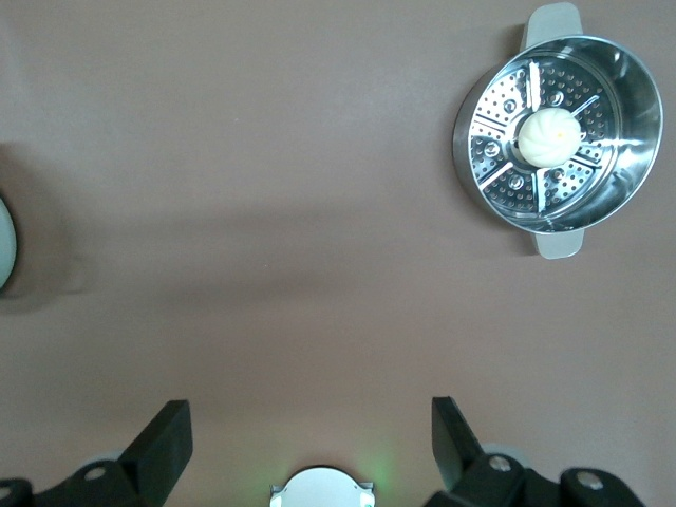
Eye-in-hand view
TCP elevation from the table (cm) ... 45.1
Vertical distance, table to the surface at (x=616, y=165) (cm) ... 3.1
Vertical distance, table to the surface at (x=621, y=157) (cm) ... 3.5
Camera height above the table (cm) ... 59.4
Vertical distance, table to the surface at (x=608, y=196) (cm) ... 4.4
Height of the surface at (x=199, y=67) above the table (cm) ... 0.0
